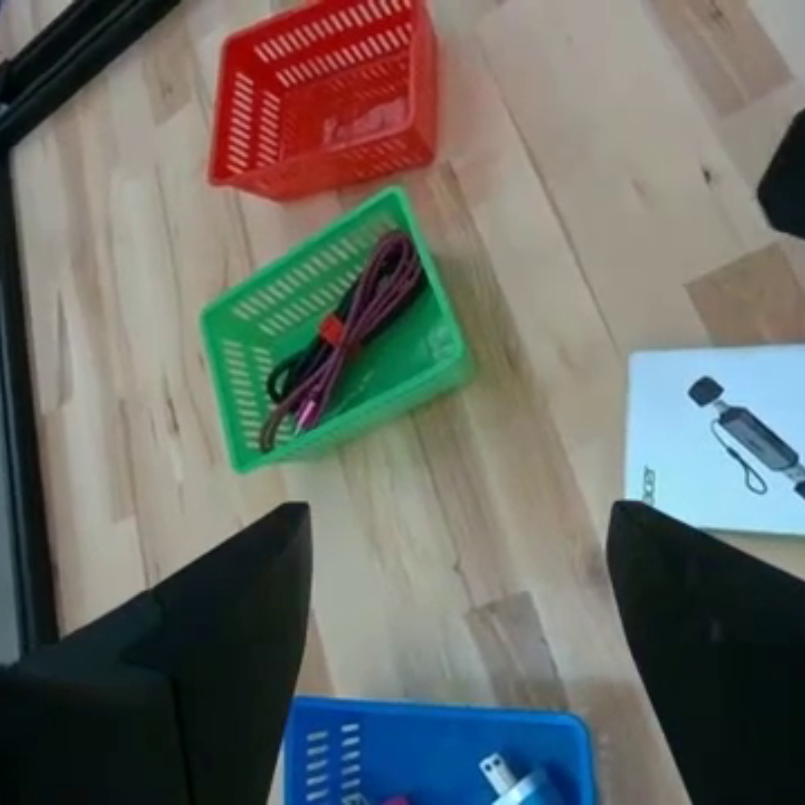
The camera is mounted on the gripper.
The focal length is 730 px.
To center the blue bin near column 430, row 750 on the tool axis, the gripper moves 4 mm right and 237 mm down.
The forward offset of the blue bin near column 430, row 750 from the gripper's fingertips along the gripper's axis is 195 mm.
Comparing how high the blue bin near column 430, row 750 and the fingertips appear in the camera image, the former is lower.
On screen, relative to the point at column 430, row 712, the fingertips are higher.
